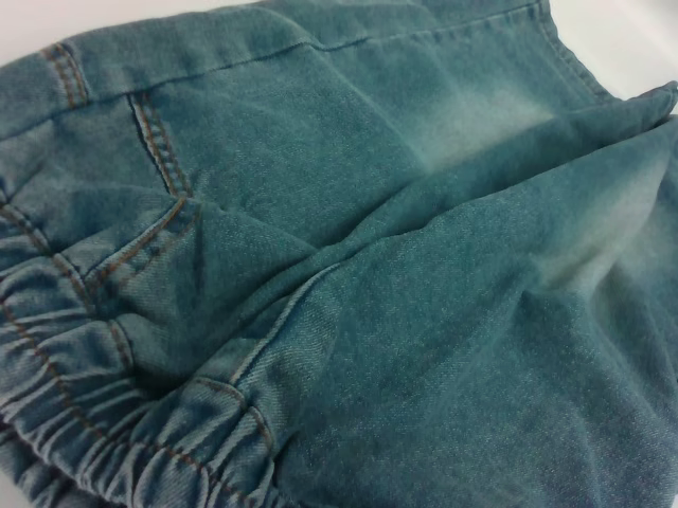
[INFO] range delta the spot at (602, 93) minus the spot at (483, 440): 10.0 inches.
[INFO] camera range to the spot at (202, 191): 10.1 inches.
[INFO] range the spot at (426, 274) to the spot at (229, 59): 5.2 inches.
[INFO] the spot at (229, 59) distance to camera: 11.7 inches.
[INFO] the spot at (324, 184) distance from viewpoint: 11.7 inches.
[INFO] lens-to-spot at (378, 343) distance: 9.7 inches.
[INFO] the spot at (426, 274) camera distance: 10.7 inches.
